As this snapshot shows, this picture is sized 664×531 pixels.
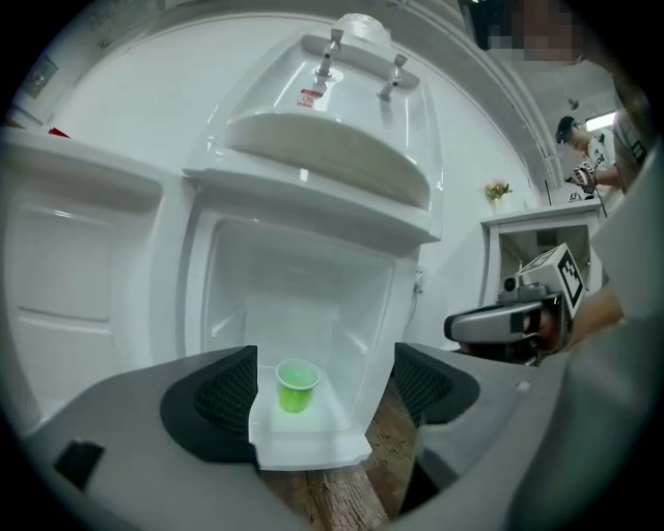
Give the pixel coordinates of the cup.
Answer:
(297,386)

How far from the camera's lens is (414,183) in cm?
13.5

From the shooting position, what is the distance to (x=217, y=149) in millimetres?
103

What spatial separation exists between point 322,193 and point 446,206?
0.671 metres

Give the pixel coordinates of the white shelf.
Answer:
[310, 441]

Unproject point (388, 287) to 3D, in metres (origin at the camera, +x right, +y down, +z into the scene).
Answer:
(0.076, 0.030, 0.203)

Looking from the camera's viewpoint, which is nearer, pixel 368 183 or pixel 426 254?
pixel 368 183

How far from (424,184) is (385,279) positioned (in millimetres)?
128

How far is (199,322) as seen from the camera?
0.140 meters

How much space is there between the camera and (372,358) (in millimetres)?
199

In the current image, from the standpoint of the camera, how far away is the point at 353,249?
186mm

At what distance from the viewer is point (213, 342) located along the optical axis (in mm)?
163

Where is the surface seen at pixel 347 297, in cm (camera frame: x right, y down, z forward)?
(3.1, 6.5, 32.0)

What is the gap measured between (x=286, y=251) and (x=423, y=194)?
0.261 meters

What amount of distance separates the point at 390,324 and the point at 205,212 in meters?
0.264

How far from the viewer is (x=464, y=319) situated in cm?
11.4

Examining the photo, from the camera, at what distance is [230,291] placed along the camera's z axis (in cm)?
21.4

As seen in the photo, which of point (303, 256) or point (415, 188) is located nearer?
point (415, 188)

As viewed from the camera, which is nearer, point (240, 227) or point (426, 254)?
point (240, 227)
